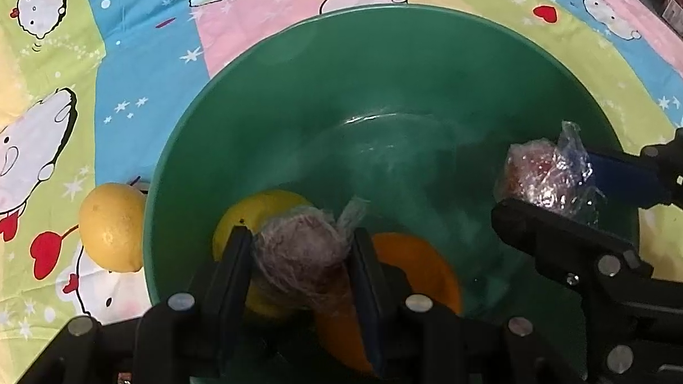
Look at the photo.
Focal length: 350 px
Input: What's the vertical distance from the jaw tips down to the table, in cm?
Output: The drop is 5.9 cm.
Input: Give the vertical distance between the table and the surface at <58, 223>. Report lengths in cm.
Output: It's 0.0 cm up.
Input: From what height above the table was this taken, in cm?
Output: The camera is at 18.6 cm.
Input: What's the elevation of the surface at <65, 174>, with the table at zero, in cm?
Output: It's 0.0 cm up.
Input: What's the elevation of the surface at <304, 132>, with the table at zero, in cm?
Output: It's 1.9 cm up.
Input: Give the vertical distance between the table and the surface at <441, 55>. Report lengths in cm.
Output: Its height is 5.2 cm.
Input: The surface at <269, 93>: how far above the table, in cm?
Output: Its height is 5.1 cm.
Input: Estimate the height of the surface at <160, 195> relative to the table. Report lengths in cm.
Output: It's 7.0 cm up.
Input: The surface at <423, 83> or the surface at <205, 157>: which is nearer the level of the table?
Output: The surface at <423, 83> is lower.
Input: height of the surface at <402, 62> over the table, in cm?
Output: It's 4.4 cm up.
